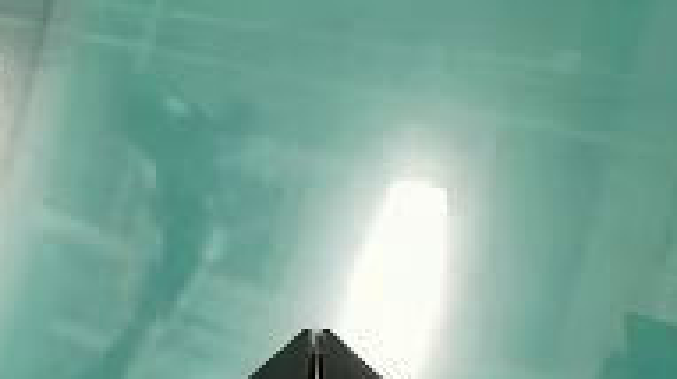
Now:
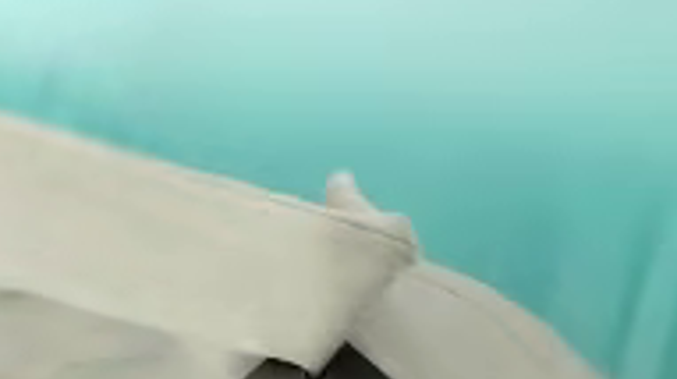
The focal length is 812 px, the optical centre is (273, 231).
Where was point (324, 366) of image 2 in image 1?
on the gripper
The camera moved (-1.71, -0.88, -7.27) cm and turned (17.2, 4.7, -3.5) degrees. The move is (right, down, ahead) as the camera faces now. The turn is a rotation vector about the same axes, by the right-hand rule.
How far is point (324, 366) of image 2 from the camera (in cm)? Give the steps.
In image 1: it moves with the camera, so can't triangulate
Depth by eye ≈ 14.9 cm
